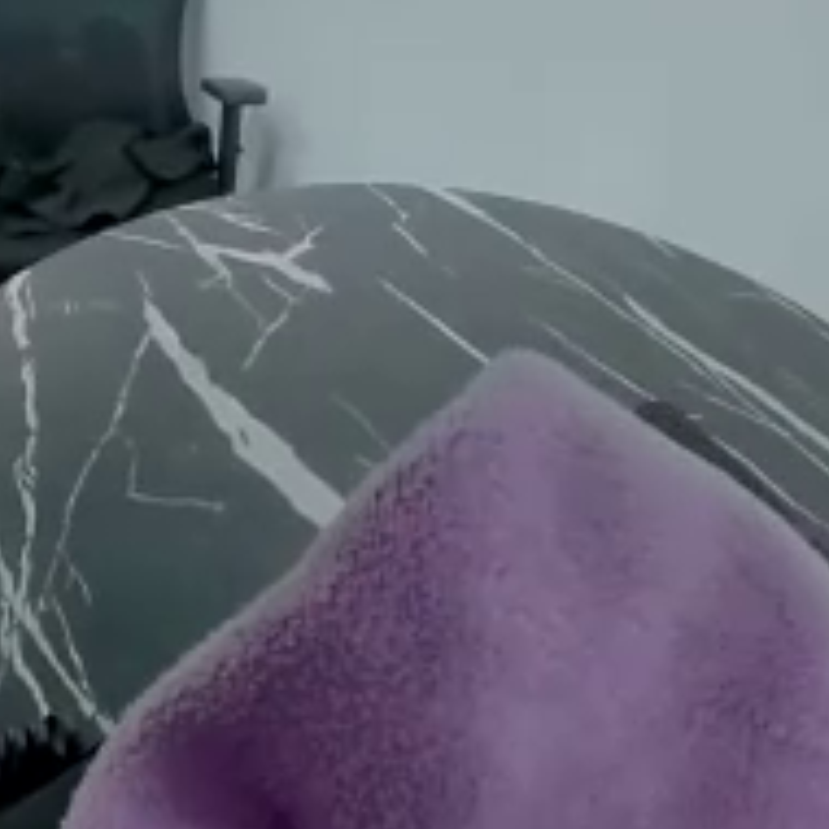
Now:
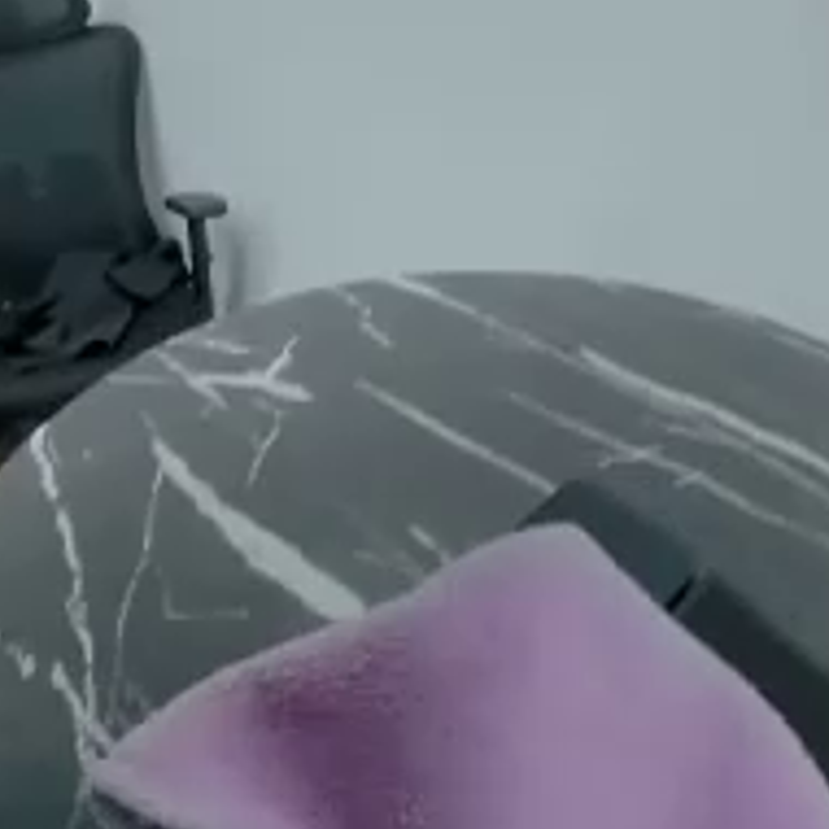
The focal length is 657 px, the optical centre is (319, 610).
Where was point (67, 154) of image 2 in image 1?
[108, 20]
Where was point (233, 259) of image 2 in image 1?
[263, 158]
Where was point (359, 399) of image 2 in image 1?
[382, 298]
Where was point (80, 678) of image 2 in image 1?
[16, 550]
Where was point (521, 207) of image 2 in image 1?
[579, 150]
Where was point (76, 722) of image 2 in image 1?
[3, 600]
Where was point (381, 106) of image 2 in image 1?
[451, 21]
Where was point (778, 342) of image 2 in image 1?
[825, 340]
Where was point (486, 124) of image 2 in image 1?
[559, 58]
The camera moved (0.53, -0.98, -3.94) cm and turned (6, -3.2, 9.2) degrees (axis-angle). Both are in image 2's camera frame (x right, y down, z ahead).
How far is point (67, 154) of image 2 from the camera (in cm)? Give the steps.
Same point in image 1: (108, 20)
Lens distortion: too large to triangulate
Depth by eye: about 117.9 cm
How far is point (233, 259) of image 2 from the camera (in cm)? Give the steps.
Same point in image 1: (263, 158)
Lens distortion: too large to triangulate
Depth by eye: about 128.3 cm
